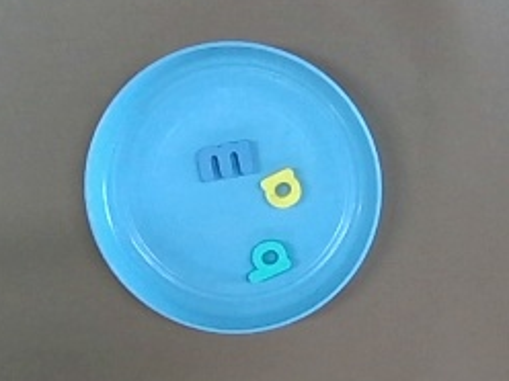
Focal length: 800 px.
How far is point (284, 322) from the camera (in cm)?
54.3
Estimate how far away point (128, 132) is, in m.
0.537
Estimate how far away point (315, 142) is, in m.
0.546
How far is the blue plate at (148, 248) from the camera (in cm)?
53.5
